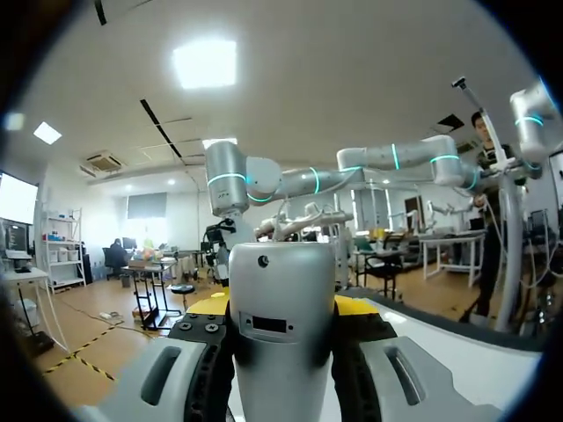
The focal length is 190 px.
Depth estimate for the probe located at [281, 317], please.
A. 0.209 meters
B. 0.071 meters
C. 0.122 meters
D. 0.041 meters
B

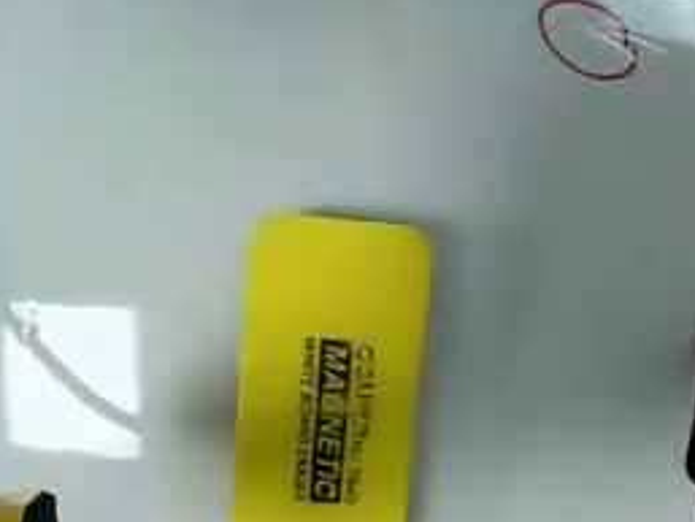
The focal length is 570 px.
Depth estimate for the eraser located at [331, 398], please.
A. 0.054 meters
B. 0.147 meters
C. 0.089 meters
B

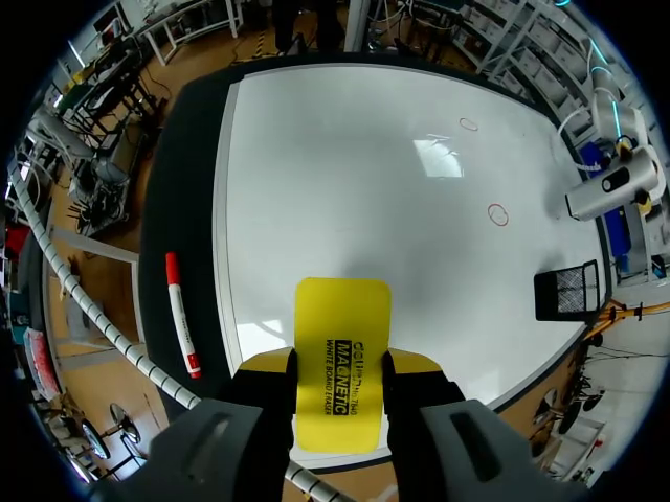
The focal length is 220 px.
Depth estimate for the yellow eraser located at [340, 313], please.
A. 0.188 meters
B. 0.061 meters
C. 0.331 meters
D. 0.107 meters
D

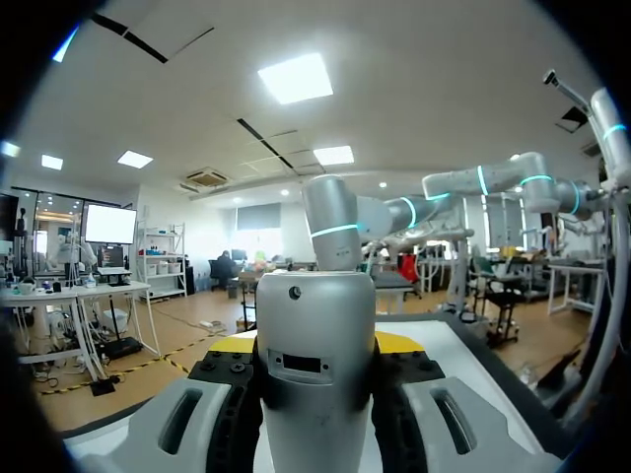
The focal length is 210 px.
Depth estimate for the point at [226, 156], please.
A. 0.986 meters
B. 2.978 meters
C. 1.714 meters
B

